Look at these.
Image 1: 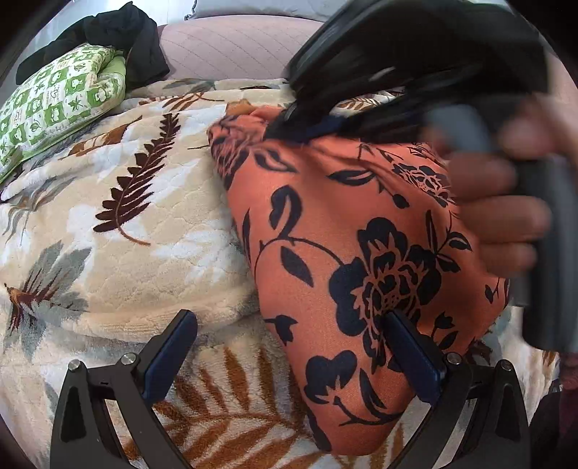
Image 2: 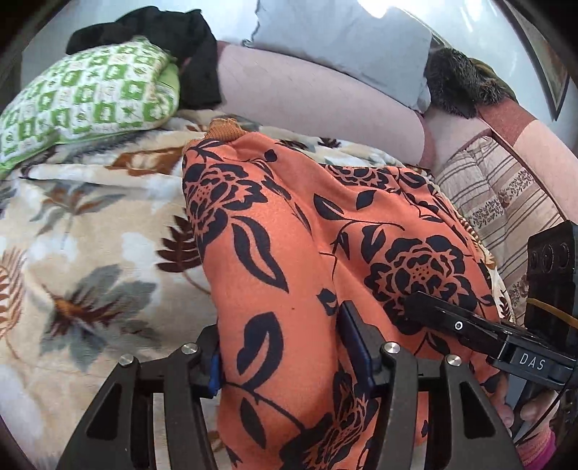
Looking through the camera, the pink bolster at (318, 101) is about 0.43 m away.
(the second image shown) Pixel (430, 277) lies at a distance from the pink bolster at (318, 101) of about 0.48 m.
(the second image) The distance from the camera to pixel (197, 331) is 0.18 m.
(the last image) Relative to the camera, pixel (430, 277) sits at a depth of 0.13 m.
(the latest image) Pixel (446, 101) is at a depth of 0.54 m.
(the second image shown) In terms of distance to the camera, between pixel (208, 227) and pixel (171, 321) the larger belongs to pixel (171, 321).
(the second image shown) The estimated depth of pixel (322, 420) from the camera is 0.07 m.
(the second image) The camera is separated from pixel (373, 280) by 0.14 m.
